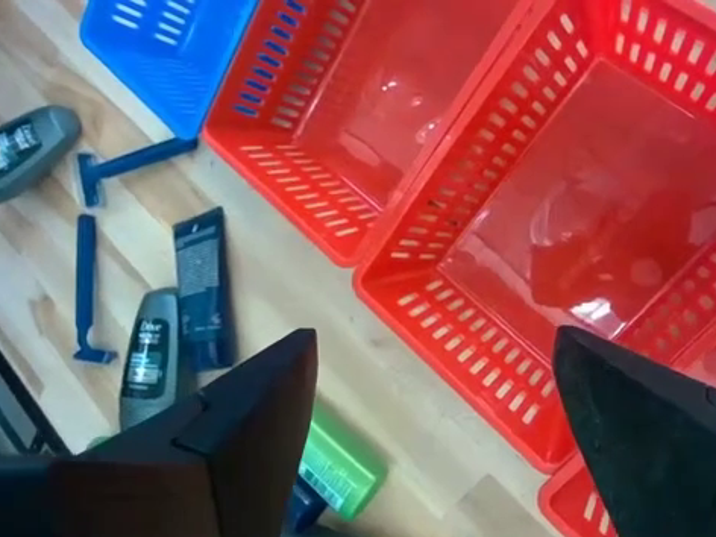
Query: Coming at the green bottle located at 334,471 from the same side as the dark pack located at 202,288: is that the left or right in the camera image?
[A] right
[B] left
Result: B
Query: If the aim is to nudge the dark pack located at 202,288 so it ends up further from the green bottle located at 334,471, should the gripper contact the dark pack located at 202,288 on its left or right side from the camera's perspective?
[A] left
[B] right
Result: B
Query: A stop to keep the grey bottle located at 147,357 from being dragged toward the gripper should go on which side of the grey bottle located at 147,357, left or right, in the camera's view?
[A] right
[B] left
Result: A
